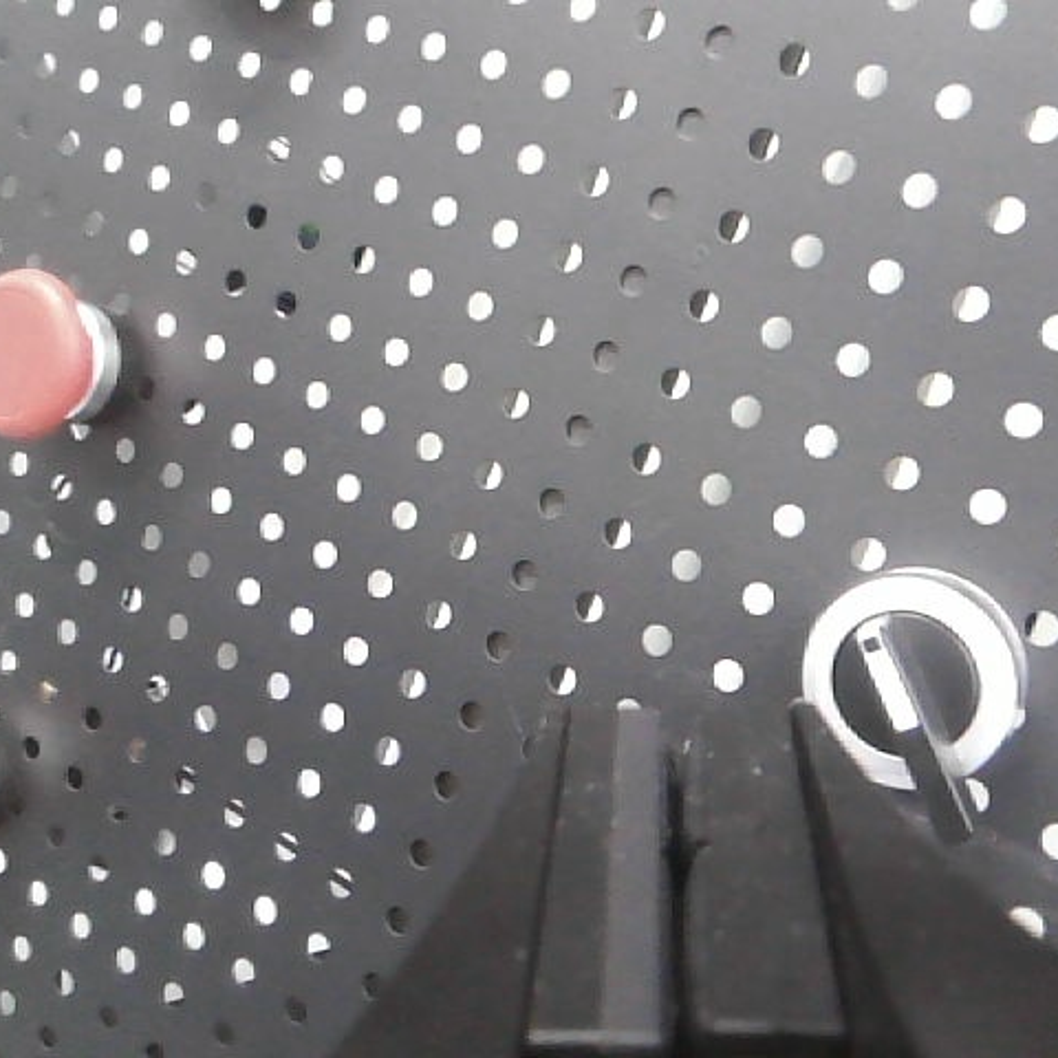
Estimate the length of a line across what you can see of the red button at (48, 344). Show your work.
Real span ≈ 3.9 cm
Edges: (48, 274), (48, 433)
Span in pixels = 433 − 274 = 159 px
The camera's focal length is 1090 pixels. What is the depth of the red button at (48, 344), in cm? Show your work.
Distance from the camera = focal length × real span / span in pixels = 1090 × 3.9 / 159 = 26.7 cm
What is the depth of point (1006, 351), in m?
0.201
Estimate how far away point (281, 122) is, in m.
0.261
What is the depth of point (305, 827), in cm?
25.4
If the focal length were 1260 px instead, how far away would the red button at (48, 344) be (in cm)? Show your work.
Distance from the camera = focal length × real span / span in pixels = 1260 × 3.9 / 159 = 30.9 cm
